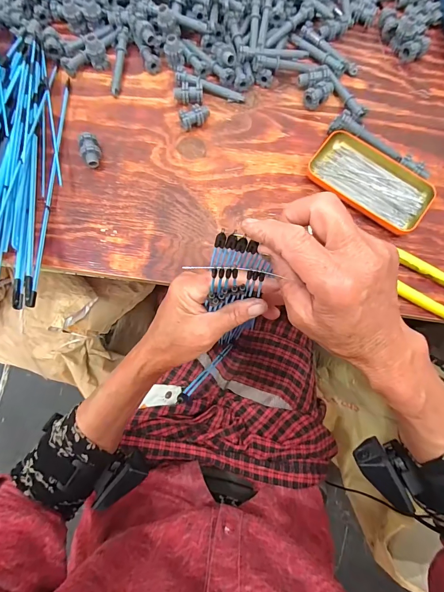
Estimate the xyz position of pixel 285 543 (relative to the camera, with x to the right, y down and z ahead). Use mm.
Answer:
(61, 236, 309)

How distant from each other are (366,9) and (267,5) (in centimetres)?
14.2

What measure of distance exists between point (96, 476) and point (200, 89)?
1.570 ft

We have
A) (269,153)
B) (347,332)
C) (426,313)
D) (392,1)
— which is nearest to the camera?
(347,332)

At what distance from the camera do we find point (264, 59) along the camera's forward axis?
1.379 ft

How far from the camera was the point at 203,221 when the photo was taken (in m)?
0.40

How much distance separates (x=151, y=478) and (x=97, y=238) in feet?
1.08

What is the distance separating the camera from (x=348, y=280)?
0.20 m

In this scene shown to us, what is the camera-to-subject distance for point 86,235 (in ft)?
1.28

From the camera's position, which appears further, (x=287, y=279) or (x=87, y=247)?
(x=87, y=247)

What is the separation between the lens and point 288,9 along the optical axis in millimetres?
453

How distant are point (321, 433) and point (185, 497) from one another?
0.756 feet

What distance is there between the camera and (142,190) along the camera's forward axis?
40.5 cm

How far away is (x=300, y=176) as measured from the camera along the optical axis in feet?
1.34

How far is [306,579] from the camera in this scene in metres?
0.28

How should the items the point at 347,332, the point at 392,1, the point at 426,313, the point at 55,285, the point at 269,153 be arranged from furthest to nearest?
the point at 55,285 → the point at 392,1 → the point at 269,153 → the point at 426,313 → the point at 347,332

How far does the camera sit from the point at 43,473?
321mm

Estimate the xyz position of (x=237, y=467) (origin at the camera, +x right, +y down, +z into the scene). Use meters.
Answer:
(0.023, 0.248, 0.470)

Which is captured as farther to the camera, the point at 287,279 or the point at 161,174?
the point at 161,174

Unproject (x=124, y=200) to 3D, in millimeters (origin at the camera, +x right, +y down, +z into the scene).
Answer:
(-122, -119, 402)

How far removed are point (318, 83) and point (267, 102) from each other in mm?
68

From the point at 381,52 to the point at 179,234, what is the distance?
403 mm

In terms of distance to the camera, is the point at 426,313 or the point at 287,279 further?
the point at 426,313
